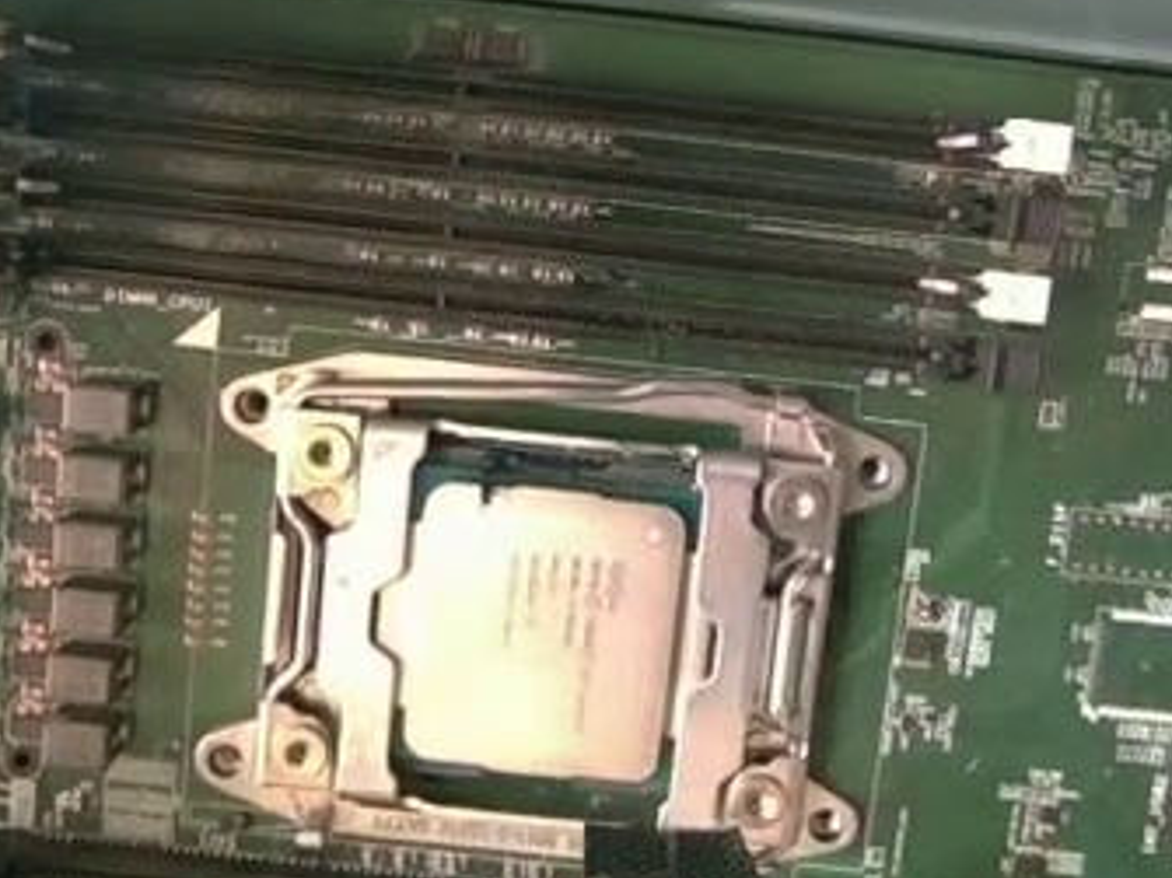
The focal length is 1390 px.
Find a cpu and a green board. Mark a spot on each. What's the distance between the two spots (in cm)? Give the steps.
Cpu: pixel (523, 627), depth: about 20.8 cm
Green board: pixel (1110, 694), depth: about 21.7 cm
Difference in the image plane: about 9.3 cm
Depth difference = 21.7 - 20.8 = 0.9 cm
Total distance = sqrt(difference in the image plane^2 + depth difference^2) = sqrt(9.3^2 + 0.9^2) = 9.3 cm
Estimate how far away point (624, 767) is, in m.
0.21
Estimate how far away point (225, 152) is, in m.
0.21
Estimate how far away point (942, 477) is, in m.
0.21
